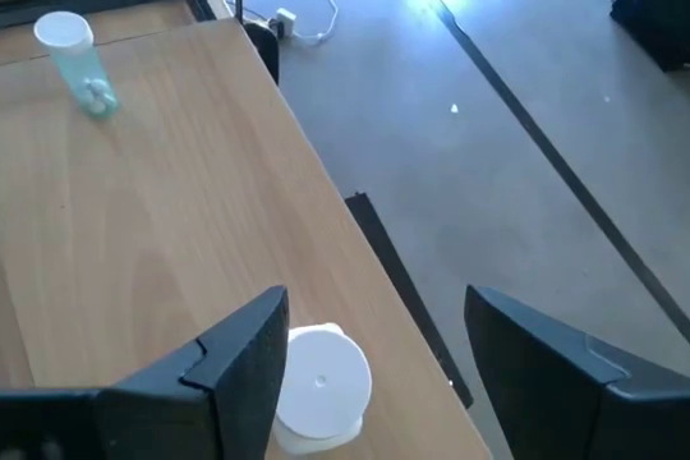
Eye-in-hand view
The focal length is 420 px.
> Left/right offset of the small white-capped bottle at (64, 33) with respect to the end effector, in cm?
15.9 to the left
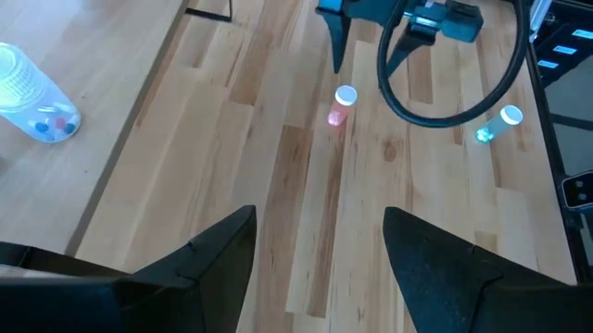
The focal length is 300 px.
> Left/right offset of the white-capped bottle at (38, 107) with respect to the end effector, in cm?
16.9 to the left
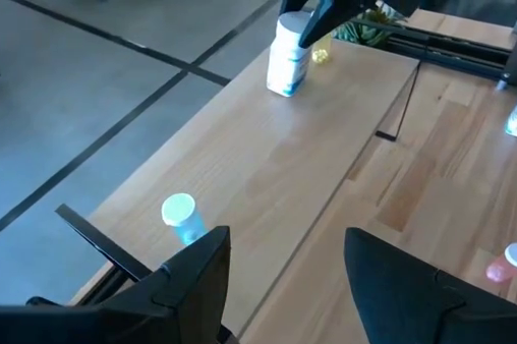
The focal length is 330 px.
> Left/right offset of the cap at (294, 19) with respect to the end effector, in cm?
2.1 to the right
